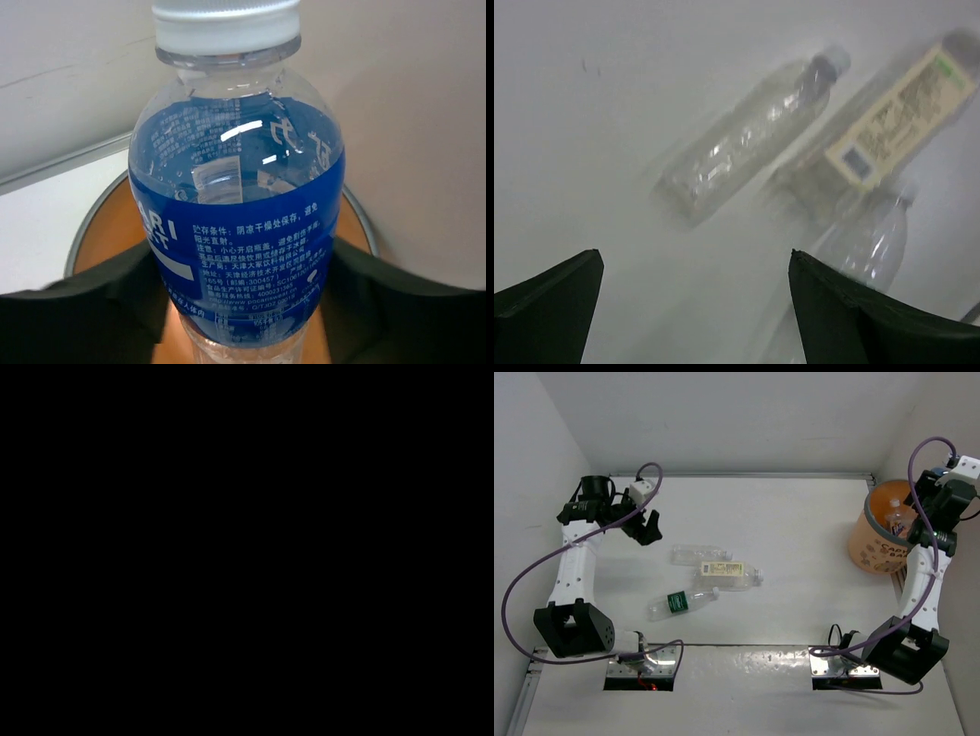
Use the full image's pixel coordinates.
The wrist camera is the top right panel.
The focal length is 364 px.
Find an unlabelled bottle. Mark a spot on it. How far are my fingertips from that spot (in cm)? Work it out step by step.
Where the fingertips would meet: pixel (692, 260), depth: about 14.9 cm
Unlabelled bottle: pixel (747, 144), depth: about 38.2 cm
Forward = object depth - fingertip depth = 38.2 - 14.9 = 23.3 cm
Right of the fingertips: about 4.8 cm
Down from the fingertips: about -9.2 cm
Distance = sqrt(forward^2 + right^2 + down^2) = sqrt(23.3^2 + 4.8^2 + (-9.2)^2) = 25.5 cm
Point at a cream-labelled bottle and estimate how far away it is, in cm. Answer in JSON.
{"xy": [899, 123], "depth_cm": 30.9}
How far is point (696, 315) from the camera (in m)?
0.385
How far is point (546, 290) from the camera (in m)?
0.102
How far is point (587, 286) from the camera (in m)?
0.135
